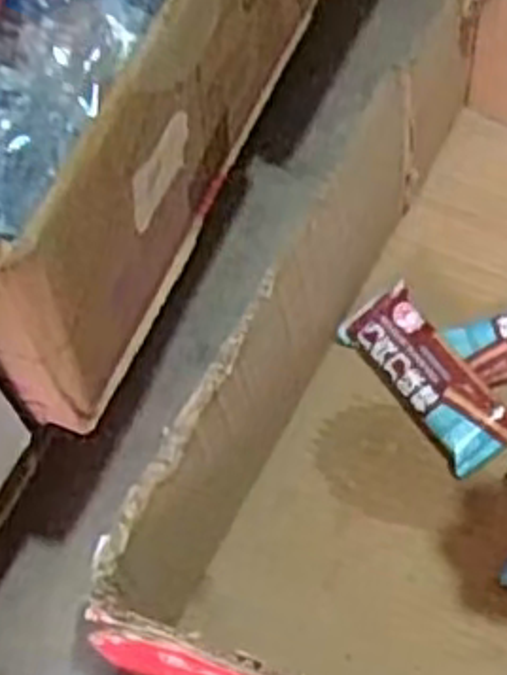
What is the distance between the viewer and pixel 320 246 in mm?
642

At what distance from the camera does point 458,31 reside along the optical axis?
2.506 feet

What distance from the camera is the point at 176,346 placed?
743 mm

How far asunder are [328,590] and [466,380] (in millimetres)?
158

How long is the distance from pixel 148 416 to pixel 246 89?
0.239 meters

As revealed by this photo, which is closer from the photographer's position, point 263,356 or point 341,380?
point 263,356

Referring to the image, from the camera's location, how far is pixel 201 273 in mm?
763

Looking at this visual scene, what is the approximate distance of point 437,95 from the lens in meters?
0.793

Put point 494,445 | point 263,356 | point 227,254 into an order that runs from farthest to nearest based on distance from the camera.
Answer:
point 227,254, point 494,445, point 263,356

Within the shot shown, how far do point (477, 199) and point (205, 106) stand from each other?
31.6cm

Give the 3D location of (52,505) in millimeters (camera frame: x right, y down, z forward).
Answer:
(-124, 105, 695)

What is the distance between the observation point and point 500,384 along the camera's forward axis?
71.1 centimetres

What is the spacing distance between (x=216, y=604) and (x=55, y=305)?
0.968 feet

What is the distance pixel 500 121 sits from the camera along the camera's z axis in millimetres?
813

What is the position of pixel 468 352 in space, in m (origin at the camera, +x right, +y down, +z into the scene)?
(0.138, 0.010, 0.713)

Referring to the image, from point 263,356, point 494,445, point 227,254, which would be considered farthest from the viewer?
point 227,254

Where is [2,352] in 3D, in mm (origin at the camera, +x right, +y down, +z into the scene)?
(-99, 7, 455)

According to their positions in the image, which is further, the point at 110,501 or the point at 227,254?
the point at 227,254

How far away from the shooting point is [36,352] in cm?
45.1

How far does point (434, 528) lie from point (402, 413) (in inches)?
3.08

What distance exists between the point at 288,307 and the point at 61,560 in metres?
0.219

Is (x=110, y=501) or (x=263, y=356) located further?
(x=110, y=501)

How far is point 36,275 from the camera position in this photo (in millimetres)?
411
